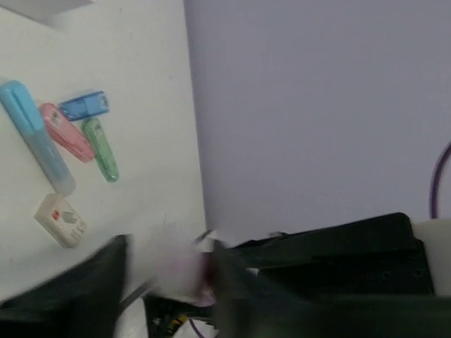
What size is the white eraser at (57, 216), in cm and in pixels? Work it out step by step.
Physical size ~ 5.4 cm
Edge pixels: (43, 201), (79, 239)
Size in the image = sqrt((79 - 43)**2 + (239 - 201)**2) = 52 px
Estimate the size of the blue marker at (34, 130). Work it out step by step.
Physical size ~ 11.7 cm
Edge pixels: (6, 83), (71, 192)
Size in the image = sqrt((71 - 6)**2 + (192 - 83)**2) = 127 px
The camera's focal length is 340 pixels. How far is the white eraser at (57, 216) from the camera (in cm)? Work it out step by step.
Depth = focal length * physical size / size in the image = 340 * 5.4 / 52 = 35.3 cm
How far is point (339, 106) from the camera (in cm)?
69.1
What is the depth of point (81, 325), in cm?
7.7
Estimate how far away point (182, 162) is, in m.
0.680
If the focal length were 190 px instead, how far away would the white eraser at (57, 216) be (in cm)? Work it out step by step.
Depth = focal length * physical size / size in the image = 190 * 5.4 / 52 = 19.7 cm
